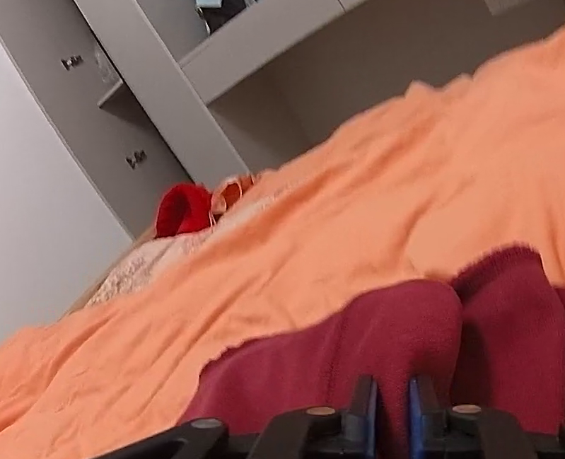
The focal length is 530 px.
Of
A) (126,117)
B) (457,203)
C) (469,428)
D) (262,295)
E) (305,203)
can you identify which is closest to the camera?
(469,428)

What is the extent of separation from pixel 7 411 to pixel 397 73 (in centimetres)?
200.5

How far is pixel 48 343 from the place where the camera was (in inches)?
32.83

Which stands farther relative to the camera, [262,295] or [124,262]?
[124,262]

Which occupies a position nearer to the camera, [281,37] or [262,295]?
[262,295]

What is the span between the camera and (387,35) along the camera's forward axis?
6.995 feet

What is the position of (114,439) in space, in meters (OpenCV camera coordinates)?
(-0.147, 0.170, 0.402)

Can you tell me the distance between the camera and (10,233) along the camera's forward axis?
1865mm

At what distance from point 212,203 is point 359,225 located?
1105 mm

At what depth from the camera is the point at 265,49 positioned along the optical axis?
1.846 metres

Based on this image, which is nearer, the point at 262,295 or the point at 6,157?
the point at 262,295

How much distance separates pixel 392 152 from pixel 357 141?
0.604 m

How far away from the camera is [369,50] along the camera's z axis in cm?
220.1

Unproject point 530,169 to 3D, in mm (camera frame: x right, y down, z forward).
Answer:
(154, -40, 303)

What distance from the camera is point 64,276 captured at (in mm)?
1995

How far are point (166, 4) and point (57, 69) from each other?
1.941 feet

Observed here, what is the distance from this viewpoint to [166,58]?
2.009 metres

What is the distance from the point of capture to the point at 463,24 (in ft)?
6.470

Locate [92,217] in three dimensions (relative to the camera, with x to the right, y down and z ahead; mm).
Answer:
(-824, -60, 2163)

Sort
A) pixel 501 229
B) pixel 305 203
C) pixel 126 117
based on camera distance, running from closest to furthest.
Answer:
pixel 501 229 → pixel 305 203 → pixel 126 117

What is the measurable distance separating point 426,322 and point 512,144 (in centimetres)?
28.1

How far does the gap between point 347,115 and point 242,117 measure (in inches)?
20.22

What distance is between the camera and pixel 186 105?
6.840ft
